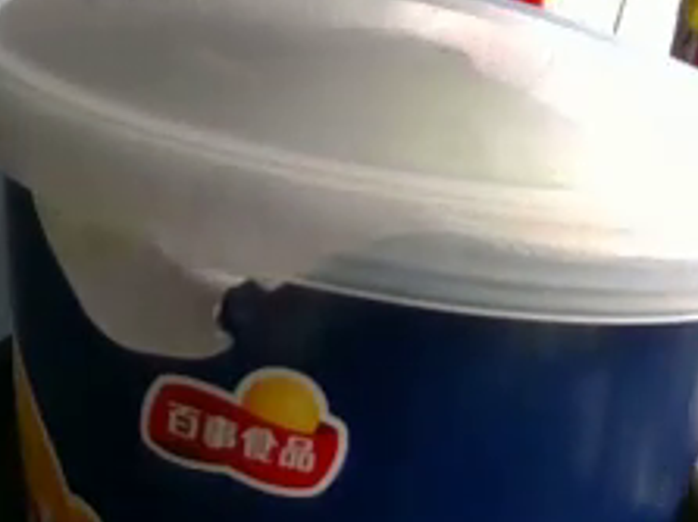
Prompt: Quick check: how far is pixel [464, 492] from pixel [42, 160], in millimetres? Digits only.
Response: 35

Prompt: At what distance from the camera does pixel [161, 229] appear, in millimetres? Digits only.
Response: 63

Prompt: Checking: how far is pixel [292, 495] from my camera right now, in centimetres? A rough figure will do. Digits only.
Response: 7

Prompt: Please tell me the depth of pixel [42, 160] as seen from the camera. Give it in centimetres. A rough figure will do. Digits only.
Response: 7

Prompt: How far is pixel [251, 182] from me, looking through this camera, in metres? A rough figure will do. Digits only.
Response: 0.06

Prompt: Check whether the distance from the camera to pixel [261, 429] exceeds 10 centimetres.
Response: No

